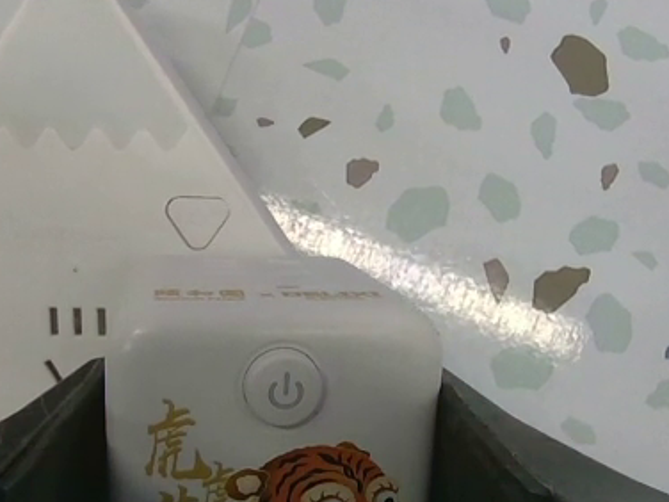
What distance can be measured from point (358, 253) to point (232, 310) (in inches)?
4.46

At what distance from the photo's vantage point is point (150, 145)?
0.580 ft

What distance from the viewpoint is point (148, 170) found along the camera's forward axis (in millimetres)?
177

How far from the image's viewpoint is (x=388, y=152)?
0.23 metres

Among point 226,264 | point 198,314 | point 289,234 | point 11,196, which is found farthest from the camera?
point 289,234

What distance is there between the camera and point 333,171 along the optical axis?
0.22 meters

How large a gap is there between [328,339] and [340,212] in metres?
0.11

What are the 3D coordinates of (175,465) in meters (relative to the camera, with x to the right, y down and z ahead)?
(-0.026, 0.035, 0.109)

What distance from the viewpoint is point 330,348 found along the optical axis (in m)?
0.11

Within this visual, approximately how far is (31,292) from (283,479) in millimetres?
94

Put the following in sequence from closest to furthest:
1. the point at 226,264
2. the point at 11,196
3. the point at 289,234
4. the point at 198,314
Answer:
the point at 198,314, the point at 226,264, the point at 11,196, the point at 289,234

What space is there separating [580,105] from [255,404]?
167 mm

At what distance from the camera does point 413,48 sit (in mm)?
228

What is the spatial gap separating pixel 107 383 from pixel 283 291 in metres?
0.03

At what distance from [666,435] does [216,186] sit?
0.16m

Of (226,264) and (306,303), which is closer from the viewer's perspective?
(306,303)

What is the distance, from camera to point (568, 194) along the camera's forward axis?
0.23 metres

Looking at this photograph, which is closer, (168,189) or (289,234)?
(168,189)

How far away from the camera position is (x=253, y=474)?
0.11m

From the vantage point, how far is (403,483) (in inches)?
4.68

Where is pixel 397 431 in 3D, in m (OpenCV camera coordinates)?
(0.010, 0.030, 0.117)

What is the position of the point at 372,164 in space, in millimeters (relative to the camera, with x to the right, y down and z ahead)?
(11, -27, 224)

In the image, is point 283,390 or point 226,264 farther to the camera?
point 226,264
